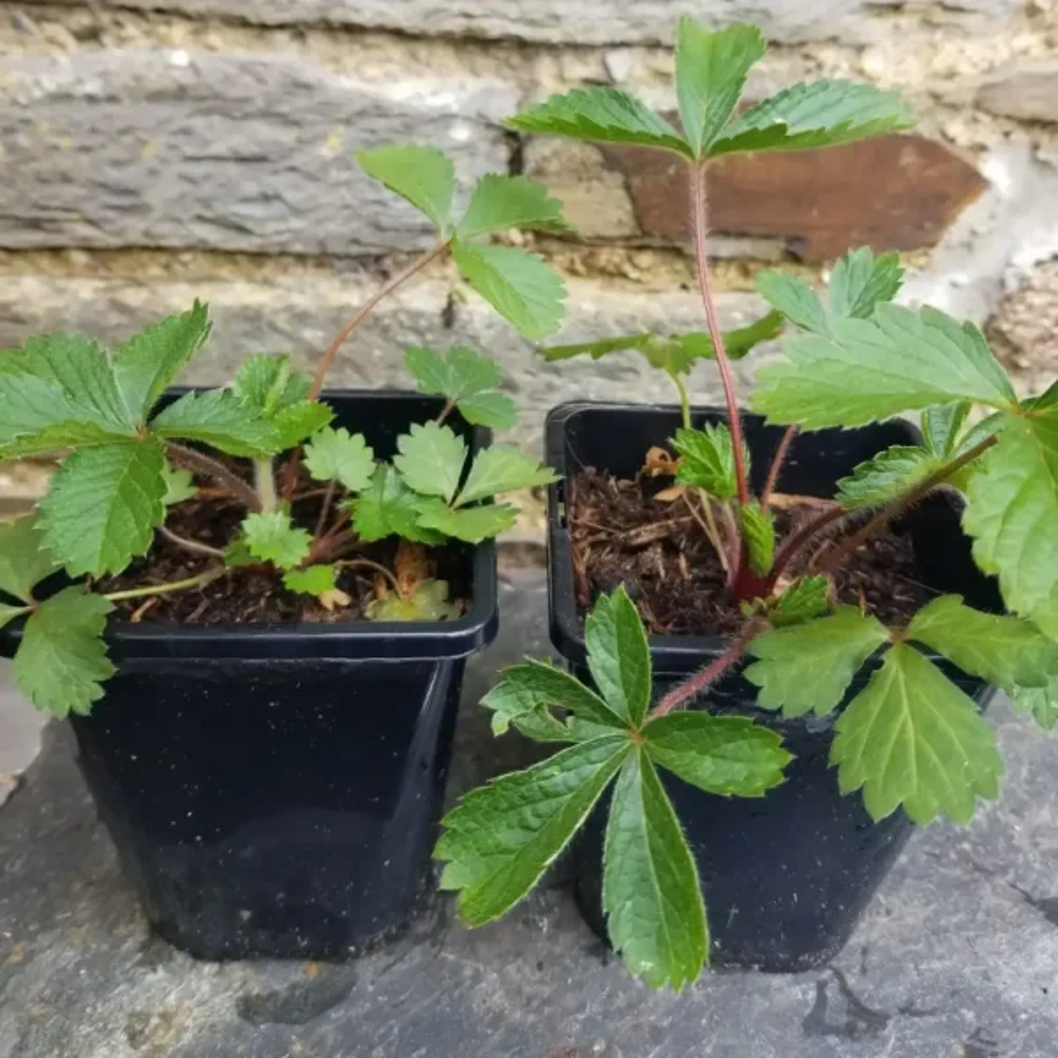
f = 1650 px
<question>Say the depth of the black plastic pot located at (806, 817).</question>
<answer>The black plastic pot located at (806, 817) sits about 36.9 cm away.</answer>
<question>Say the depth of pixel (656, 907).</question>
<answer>Pixel (656, 907) sits about 31.3 cm away.</answer>
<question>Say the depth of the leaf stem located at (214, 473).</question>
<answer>The leaf stem located at (214, 473) sits about 35.2 cm away.</answer>
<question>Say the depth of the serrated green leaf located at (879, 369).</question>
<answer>The serrated green leaf located at (879, 369) sits about 30.1 cm away.</answer>
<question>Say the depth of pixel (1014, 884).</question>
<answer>Pixel (1014, 884) sits about 42.4 cm away.</answer>
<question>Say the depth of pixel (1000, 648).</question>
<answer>Pixel (1000, 648) sits about 31.8 cm away.</answer>
